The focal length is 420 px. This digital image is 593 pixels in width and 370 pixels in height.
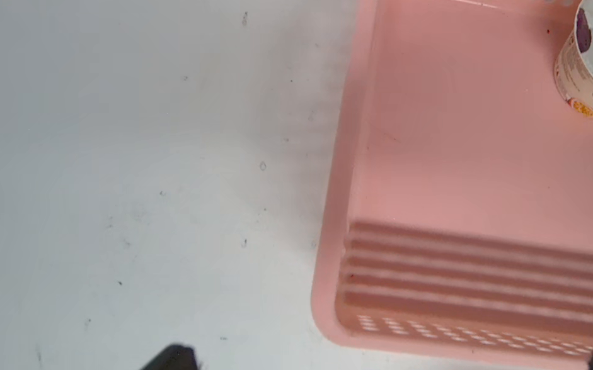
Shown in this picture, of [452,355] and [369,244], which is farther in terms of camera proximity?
[369,244]

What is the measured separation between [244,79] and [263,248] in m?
0.113

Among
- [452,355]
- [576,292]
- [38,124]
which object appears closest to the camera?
[452,355]

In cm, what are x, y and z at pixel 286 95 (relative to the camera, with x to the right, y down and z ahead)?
(-0.6, -6.2, 31.3)

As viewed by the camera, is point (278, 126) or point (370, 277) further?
point (278, 126)

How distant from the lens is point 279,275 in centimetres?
28.8

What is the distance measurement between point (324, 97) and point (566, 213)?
19.2 cm

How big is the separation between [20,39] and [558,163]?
39.3 centimetres

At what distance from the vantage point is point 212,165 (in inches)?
12.08

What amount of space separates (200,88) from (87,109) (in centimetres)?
7.2

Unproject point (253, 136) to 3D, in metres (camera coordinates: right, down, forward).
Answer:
(-0.028, -0.033, 0.309)

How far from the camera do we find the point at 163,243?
0.982 ft

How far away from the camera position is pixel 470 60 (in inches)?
11.88

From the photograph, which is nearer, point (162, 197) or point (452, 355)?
point (452, 355)

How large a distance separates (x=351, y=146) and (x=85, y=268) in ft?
0.602

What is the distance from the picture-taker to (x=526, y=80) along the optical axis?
295 mm

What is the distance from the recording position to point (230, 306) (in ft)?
0.944

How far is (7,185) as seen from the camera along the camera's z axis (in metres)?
0.316

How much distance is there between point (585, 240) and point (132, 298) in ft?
0.974

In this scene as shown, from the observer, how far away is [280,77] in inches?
12.45

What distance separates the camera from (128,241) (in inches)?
11.87

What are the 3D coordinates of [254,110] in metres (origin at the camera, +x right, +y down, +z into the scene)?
(-0.028, -0.051, 0.312)

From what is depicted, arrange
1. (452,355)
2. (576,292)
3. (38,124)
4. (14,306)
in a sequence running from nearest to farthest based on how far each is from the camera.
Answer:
(452,355) → (576,292) → (14,306) → (38,124)
